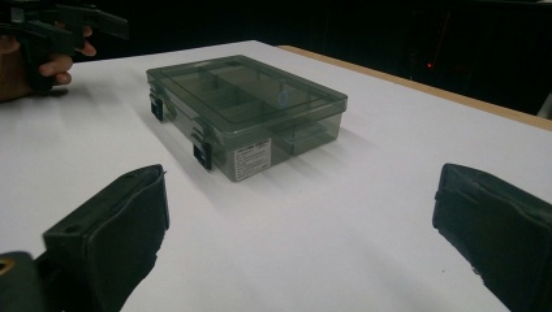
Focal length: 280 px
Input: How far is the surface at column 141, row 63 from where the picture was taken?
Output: Approximately 53 cm.
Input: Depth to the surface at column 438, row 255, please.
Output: It's about 17 cm away.
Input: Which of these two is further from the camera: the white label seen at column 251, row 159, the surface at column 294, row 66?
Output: It would be the surface at column 294, row 66.
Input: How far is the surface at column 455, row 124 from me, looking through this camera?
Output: Roughly 33 cm from the viewpoint.
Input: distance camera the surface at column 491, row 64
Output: The camera is 142 cm from the surface at column 491, row 64.
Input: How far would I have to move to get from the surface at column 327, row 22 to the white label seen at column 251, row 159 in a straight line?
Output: 150 cm or so.
